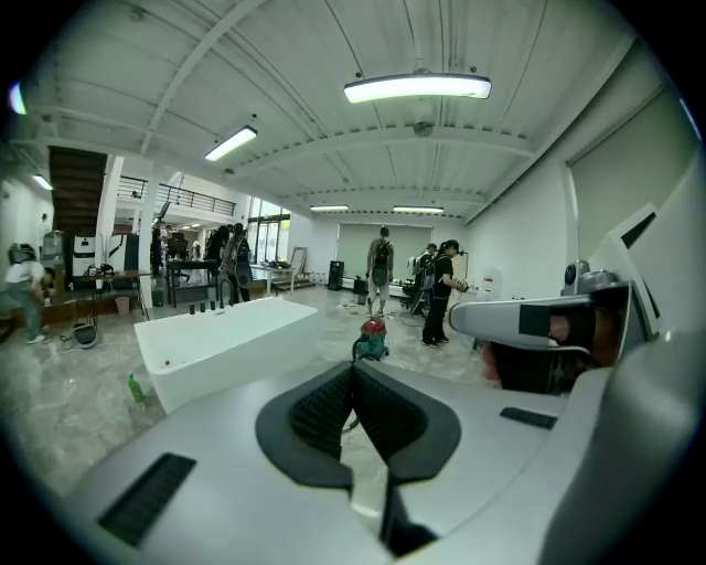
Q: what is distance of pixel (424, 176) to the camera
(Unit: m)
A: Maybe 2.89m.
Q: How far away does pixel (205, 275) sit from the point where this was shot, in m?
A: Looks like 3.26m.
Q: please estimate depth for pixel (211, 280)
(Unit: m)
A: Maybe 3.29m.
